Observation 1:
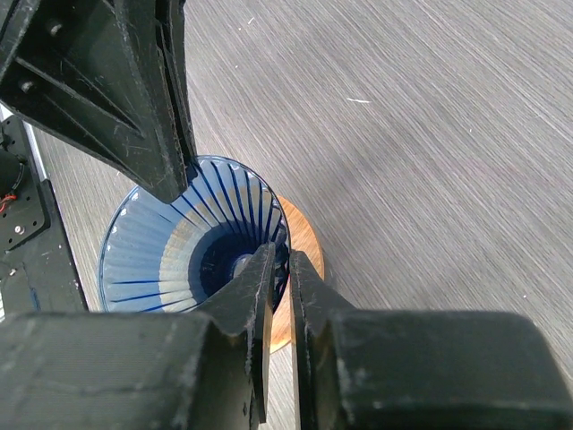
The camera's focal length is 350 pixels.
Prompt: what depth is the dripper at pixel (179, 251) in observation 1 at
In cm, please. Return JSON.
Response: {"result_cm": 19.4}

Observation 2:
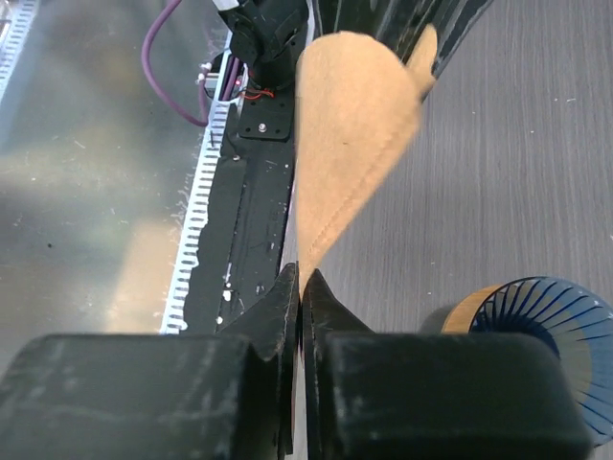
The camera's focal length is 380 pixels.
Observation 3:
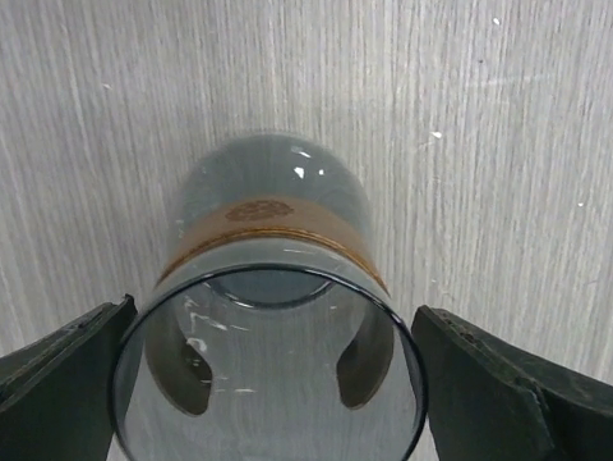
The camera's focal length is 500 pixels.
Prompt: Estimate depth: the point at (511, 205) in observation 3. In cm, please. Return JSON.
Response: {"result_cm": 23.5}

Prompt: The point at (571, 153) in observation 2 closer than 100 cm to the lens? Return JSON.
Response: {"result": true}

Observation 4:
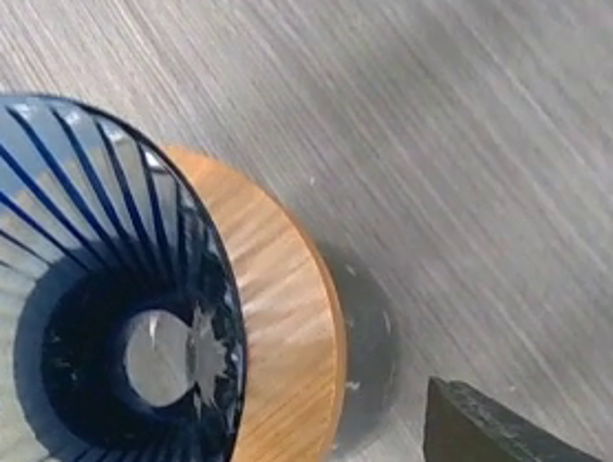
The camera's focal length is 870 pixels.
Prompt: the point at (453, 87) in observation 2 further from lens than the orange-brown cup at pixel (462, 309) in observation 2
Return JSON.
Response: {"result": true}

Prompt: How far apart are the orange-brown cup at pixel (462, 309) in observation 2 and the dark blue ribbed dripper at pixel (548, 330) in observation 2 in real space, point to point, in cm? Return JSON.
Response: {"result_cm": 5.7}

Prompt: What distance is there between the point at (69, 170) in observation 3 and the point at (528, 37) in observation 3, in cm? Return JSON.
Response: {"result_cm": 20.3}

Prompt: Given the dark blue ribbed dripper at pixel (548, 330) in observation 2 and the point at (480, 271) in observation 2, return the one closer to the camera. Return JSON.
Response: {"result": "dark blue ribbed dripper at pixel (548, 330) in observation 2"}

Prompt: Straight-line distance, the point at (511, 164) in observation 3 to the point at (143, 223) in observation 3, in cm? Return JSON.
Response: {"result_cm": 16.8}

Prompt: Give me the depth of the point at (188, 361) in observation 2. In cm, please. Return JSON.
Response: {"result_cm": 3.3}

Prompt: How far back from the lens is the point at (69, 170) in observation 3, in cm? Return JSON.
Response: {"result_cm": 21.8}

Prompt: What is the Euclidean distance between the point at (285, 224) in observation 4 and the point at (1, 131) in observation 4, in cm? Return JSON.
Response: {"result_cm": 6.4}

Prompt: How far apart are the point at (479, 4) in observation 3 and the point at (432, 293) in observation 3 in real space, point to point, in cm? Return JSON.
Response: {"result_cm": 12.8}

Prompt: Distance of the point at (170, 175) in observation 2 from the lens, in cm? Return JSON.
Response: {"result_cm": 49.4}

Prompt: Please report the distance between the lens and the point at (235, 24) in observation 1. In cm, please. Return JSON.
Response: {"result_cm": 44.0}

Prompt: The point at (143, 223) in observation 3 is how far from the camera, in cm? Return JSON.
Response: {"result_cm": 22.7}

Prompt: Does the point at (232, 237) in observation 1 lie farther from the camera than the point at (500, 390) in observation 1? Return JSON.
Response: {"result": true}

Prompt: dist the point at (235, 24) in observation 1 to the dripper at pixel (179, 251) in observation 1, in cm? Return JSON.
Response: {"result_cm": 35.7}

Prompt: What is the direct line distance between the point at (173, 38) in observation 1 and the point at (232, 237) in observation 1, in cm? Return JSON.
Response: {"result_cm": 10.5}

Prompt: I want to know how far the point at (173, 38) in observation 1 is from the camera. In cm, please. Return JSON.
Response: {"result_cm": 13.7}

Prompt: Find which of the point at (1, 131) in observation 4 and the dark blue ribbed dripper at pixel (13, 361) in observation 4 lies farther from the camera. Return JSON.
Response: {"result": "dark blue ribbed dripper at pixel (13, 361) in observation 4"}

